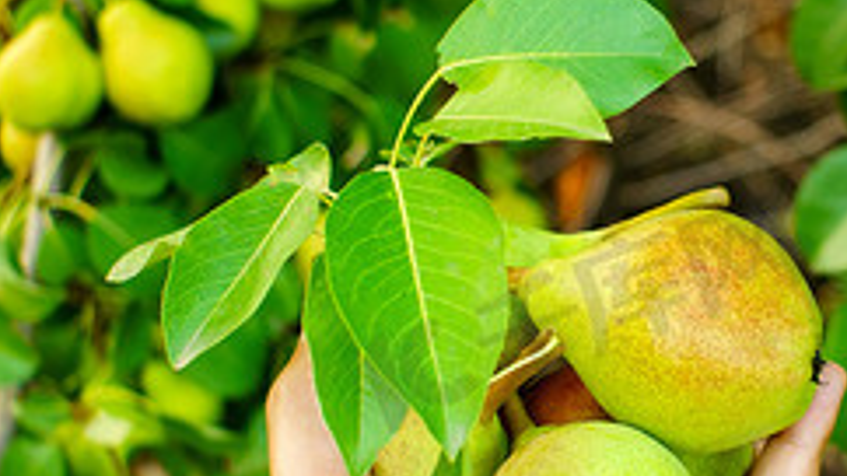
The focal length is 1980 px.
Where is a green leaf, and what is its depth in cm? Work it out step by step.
Position in the image: (421, 288)
Edges: (390, 173), (460, 449)
Size in pixels = sqrt((460 - 390)^2 + (449 - 173)^2) = 285 px
True size ≈ 6.9 cm
Depth = focal length * true size / size in pixels = 1980 * 6.9 / 285 = 47.9 cm
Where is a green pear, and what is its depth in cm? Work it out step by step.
Position in the image: (684, 327)
Edges: (530, 271), (810, 372)
Size in pixels = sqrt((810 - 530)^2 + (372 - 271)^2) = 298 px
True size ≈ 8.5 cm
Depth = focal length * true size / size in pixels = 1980 * 8.5 / 298 = 56.5 cm
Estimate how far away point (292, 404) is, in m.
0.625
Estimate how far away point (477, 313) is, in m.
0.477
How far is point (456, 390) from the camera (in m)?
0.470
